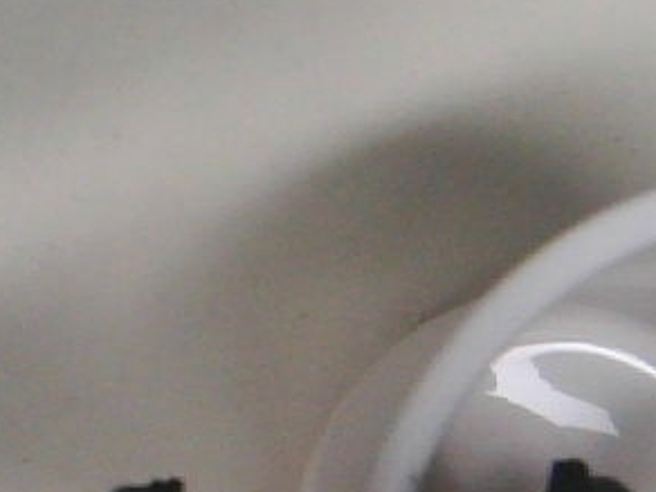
From where the picture was taken, the point at column 486, row 459 is about 18.1 centimeters away.
The point at column 356, row 441 has a depth from the camera of 17.8 centimeters.
The camera sees the point at column 93, row 225 at a depth of 17.7 centimeters.
The point at column 75, row 342 appears at a camera distance of 17.5 centimeters.
In terms of distance to the camera, between the point at column 481, row 434 and the point at column 529, row 311 the larger belongs to the point at column 481, row 434.
The direct distance between the point at column 113, row 167 and the point at column 75, row 342 works out to 2.9 centimeters.
The z-distance from the camera to the point at column 113, row 167 is 17.9 centimeters.
